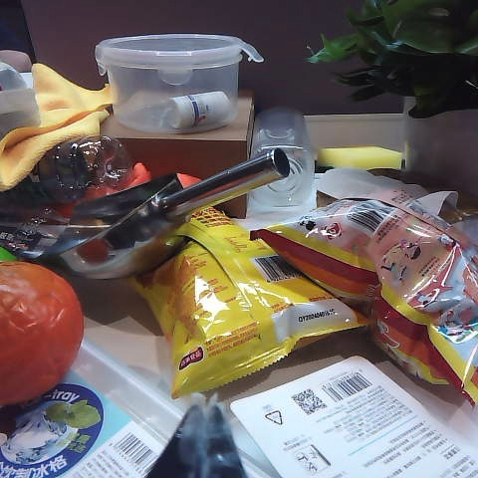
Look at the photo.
Input: The scoop closer than 6 inches to the fingertips?
Output: No.
